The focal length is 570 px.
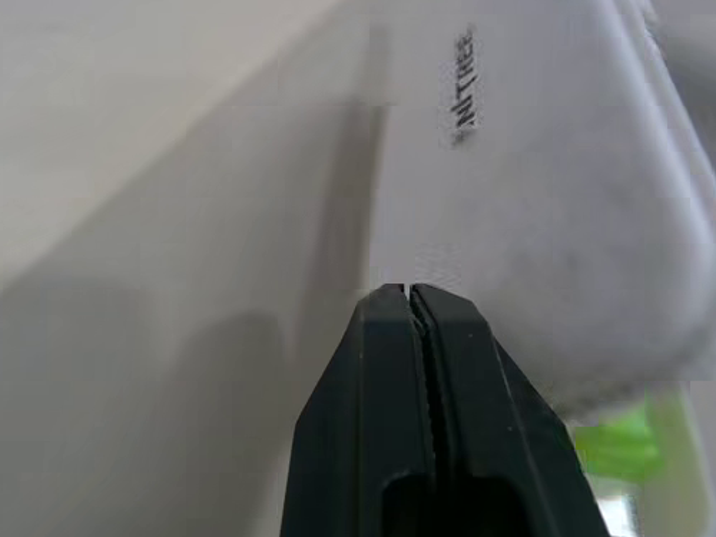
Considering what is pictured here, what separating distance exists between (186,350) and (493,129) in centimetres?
10.3

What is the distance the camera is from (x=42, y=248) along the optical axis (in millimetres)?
178

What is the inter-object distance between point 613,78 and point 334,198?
0.124 meters

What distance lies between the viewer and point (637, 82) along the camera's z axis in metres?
0.094

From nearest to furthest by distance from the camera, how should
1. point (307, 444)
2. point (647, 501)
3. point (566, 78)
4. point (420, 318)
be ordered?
1. point (307, 444)
2. point (420, 318)
3. point (566, 78)
4. point (647, 501)

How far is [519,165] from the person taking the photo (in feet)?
0.346

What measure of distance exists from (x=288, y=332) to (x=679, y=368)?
4.61 inches

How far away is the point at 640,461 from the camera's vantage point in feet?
0.507

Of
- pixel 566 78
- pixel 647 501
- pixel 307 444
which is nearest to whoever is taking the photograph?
pixel 307 444

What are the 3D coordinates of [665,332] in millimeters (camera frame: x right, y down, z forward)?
(39, 8, 71)

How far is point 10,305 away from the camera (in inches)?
6.46

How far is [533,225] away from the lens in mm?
95

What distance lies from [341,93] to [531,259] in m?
0.180

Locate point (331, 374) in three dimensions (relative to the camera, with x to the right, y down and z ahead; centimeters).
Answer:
(-0.3, 1.3, 7.0)

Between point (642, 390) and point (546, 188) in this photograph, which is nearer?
point (642, 390)

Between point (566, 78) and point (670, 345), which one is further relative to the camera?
point (566, 78)

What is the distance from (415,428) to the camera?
0.062m

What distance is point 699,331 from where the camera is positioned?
69 millimetres

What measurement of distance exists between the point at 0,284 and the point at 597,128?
16.7 centimetres

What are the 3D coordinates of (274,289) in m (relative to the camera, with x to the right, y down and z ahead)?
(-0.026, 0.007, 0.180)

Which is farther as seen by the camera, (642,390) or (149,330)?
(149,330)

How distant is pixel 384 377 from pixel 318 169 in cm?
16.0

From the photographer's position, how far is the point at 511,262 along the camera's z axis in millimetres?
95
